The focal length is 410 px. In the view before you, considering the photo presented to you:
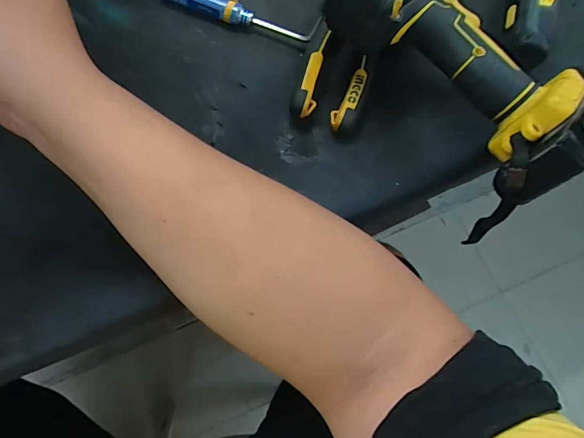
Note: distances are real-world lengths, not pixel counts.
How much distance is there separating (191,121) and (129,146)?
0.13 m

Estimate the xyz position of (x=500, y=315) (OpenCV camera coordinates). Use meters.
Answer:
(0.575, 0.264, 1.192)

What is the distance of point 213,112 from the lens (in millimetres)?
332

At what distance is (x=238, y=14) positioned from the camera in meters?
0.34

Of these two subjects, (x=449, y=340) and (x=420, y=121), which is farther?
(x=420, y=121)

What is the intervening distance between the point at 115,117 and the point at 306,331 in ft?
0.52

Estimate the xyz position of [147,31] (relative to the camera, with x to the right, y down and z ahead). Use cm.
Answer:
(-12.7, -16.4, 34.1)

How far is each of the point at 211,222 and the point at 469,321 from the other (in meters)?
1.29

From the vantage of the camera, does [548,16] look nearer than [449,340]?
No

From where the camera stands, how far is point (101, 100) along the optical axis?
20.1 cm

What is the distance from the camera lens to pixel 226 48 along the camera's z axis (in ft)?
1.15

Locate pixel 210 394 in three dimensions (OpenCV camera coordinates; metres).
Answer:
(-0.194, 0.408, 0.966)

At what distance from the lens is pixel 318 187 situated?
1.055ft

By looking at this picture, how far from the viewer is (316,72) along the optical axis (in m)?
0.32

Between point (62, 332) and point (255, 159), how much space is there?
188 millimetres

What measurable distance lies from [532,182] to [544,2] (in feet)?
0.62

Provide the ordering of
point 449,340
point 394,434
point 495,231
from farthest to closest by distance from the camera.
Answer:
point 495,231 → point 449,340 → point 394,434

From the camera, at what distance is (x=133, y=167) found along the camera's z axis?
209 mm

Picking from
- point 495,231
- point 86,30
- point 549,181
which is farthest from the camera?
point 495,231

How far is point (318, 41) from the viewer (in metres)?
0.33

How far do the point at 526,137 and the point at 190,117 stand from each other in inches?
9.52

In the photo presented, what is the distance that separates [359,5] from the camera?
270 mm

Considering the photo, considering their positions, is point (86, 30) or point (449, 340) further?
point (86, 30)
